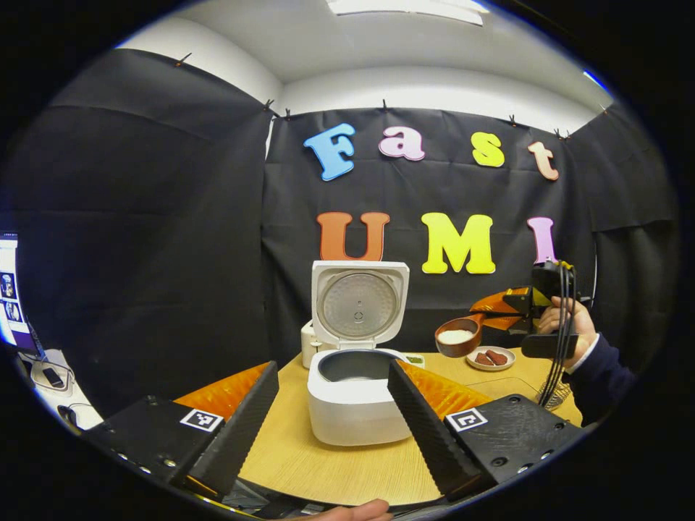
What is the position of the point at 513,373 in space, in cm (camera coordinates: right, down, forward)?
(55.4, 41.9, 52.3)

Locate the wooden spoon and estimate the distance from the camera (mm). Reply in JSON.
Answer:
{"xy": [458, 336], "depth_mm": 286}

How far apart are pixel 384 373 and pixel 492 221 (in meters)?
0.875

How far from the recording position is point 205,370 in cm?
67.6

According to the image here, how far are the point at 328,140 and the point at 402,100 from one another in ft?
1.721

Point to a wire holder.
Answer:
(556, 394)

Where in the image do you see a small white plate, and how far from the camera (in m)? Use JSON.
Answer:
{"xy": [490, 359], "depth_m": 0.653}

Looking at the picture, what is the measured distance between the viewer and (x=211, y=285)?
75.4cm

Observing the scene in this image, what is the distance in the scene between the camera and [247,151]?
34.45 inches

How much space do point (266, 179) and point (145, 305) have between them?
0.829 m

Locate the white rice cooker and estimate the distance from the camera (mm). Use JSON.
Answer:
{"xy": [353, 402], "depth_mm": 265}

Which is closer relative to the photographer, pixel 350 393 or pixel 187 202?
pixel 350 393

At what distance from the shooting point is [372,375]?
498 millimetres

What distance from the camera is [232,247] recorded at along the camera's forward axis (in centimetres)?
84.5

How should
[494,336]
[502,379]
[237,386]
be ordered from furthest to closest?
[494,336] → [502,379] → [237,386]

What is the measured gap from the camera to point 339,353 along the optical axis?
484 mm

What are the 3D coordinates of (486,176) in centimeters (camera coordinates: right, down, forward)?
(67.1, -46.0, 90.1)

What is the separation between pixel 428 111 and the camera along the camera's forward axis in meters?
0.938

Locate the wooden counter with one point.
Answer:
(343, 474)

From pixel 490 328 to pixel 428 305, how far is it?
338 millimetres

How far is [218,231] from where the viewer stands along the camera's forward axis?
2.574 ft

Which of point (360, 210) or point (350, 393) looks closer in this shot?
point (350, 393)
